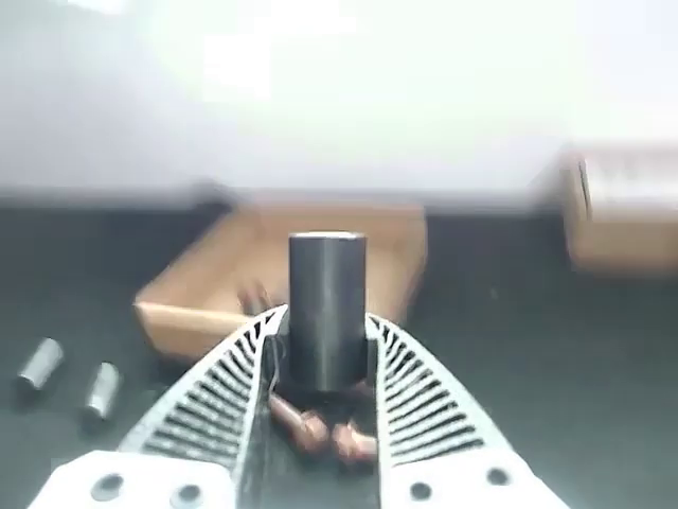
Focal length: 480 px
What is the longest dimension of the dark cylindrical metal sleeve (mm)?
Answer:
The maximum extent of the dark cylindrical metal sleeve is roughly 37 mm.
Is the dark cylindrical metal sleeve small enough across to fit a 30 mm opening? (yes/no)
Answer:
yes
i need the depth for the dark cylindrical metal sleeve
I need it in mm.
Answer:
Looking through the camera, the dark cylindrical metal sleeve is about 108 mm away.
